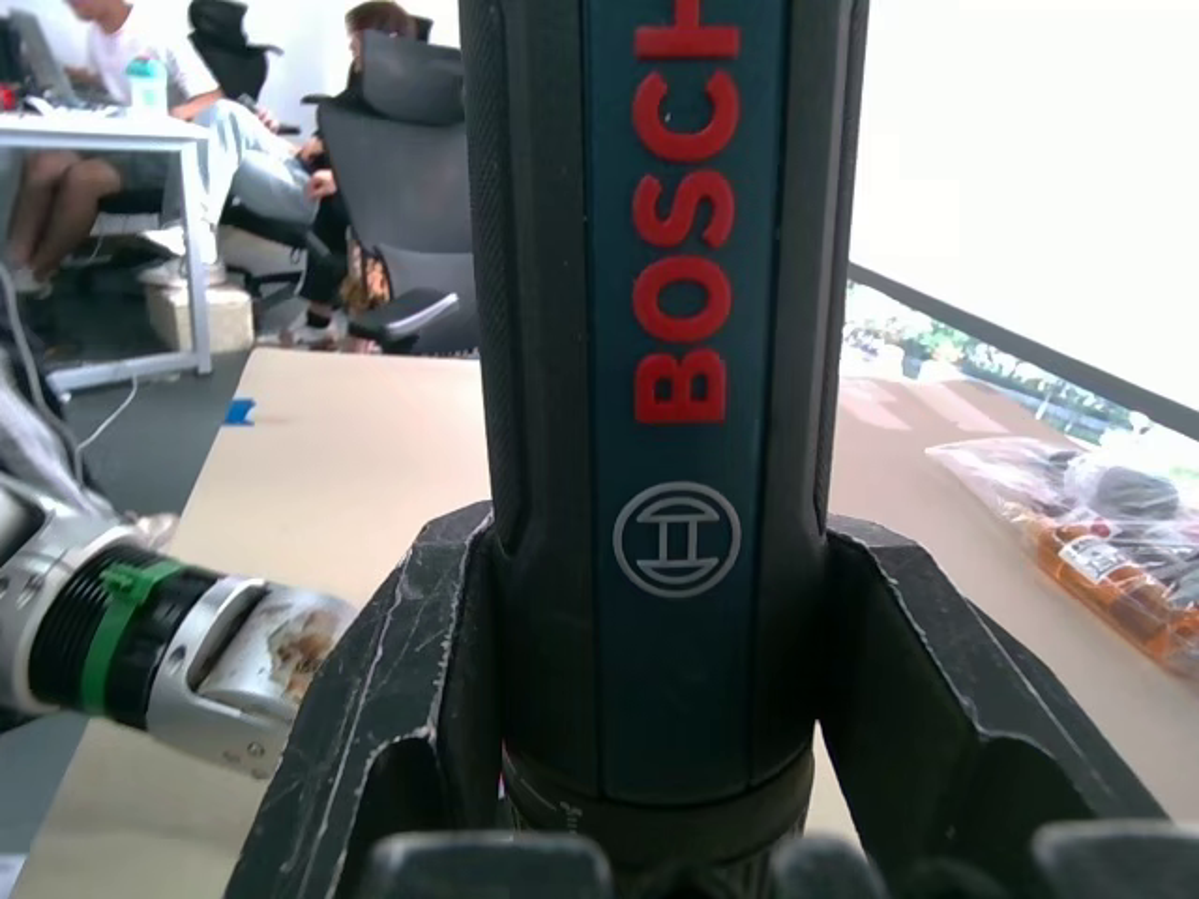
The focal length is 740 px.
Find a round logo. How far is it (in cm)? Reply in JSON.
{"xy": [677, 534], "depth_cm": 6.7}
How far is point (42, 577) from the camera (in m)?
0.230
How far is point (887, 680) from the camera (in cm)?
6.7
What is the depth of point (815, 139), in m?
0.060
